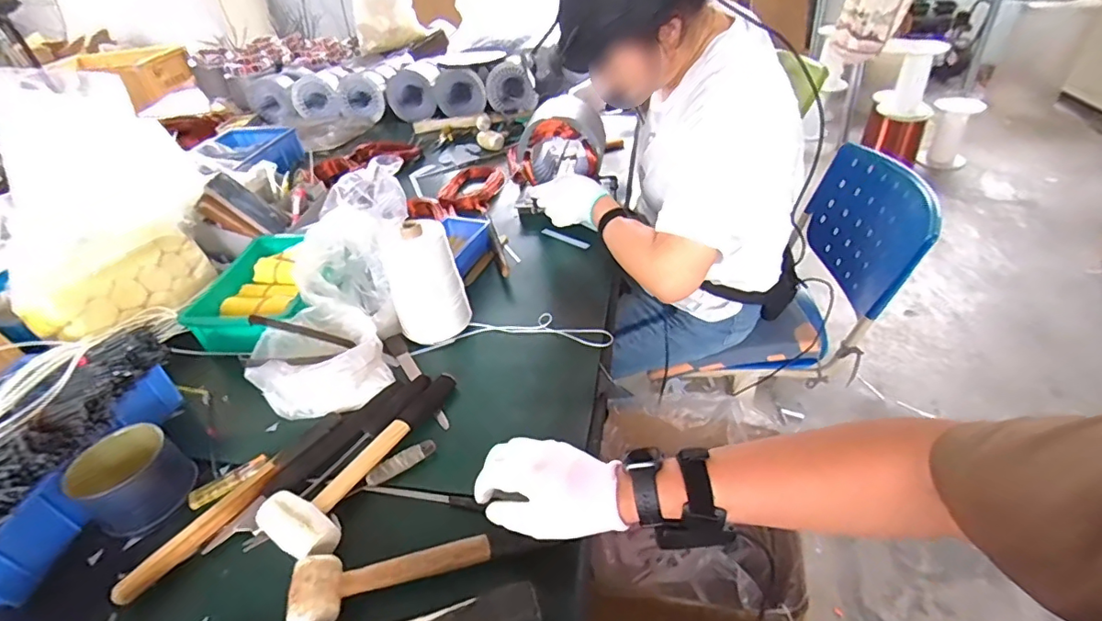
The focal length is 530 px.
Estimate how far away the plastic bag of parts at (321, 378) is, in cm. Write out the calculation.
Edges: (256, 388), (375, 326)
Real size: about 17.8 cm
Size in the image = sqrt((375 - 256)^2 + (388 - 326)^2) = 134 px
Distance = focal length * real size / size in the image = 530 * 17.8 / 134 = 70.4 cm
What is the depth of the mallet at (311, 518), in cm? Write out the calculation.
Edges: (258, 527), (455, 386)
Real size: about 27.8 cm
Size in the image = sqrt((455 - 258)^2 + (527 - 386)^2) = 242 px
Distance = focal length * real size / size in the image = 530 * 27.8 / 242 = 60.9 cm
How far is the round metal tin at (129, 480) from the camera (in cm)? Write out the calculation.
Edges: (91, 519), (171, 441)
Real size: about 12.4 cm
Size in the image = sqrt((171 - 91)^2 + (519 - 441)^2) = 112 px
Distance = focal length * real size / size in the image = 530 * 12.4 / 112 = 58.7 cm
